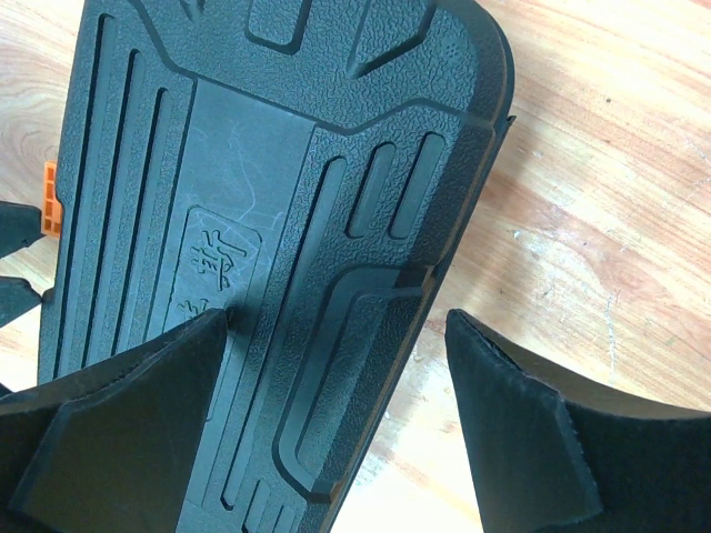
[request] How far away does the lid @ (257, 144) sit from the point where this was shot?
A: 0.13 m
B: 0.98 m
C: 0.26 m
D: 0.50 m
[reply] A
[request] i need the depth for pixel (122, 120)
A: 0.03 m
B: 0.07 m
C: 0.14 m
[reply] C
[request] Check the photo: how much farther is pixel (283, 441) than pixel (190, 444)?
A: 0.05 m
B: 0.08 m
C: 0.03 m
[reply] C
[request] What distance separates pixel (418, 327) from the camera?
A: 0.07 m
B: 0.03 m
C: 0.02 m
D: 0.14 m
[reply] D
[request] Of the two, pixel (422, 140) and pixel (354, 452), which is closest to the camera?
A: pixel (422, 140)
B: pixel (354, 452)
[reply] A
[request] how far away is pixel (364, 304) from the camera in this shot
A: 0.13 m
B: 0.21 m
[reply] A
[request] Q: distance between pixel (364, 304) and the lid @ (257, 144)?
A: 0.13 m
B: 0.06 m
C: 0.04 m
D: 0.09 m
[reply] B
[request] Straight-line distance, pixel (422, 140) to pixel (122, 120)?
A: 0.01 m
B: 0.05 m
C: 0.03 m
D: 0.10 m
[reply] D
